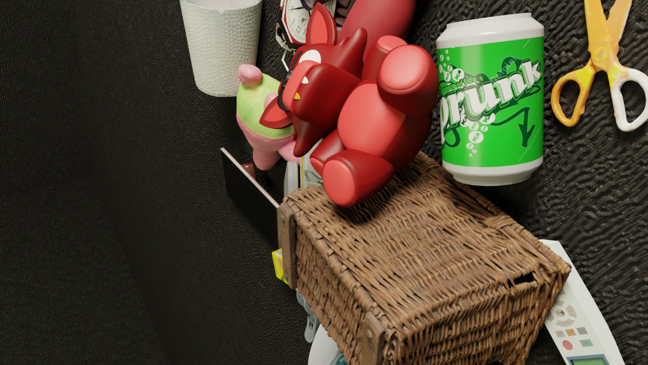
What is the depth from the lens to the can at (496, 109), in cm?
41.8
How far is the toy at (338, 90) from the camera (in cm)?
47.1
